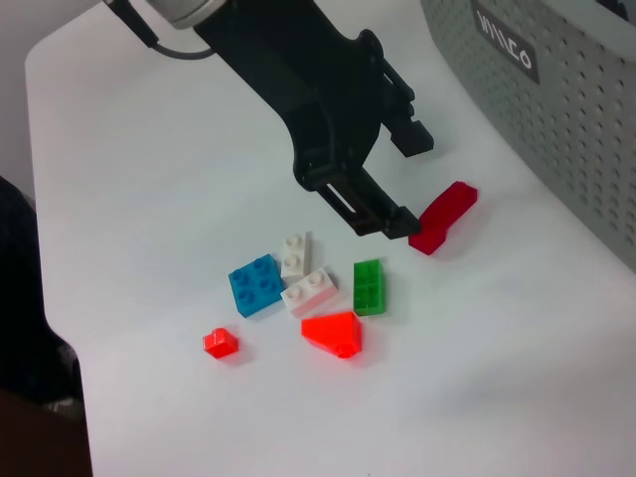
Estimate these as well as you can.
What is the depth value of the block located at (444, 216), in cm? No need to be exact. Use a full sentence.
The estimated depth of the block located at (444, 216) from the camera is 35 centimetres.
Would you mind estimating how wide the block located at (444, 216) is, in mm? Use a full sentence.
The breadth of the block located at (444, 216) is about 18 millimetres.
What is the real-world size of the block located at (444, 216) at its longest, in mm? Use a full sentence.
A ruler laid along the block located at (444, 216) would read about 49 millimetres.
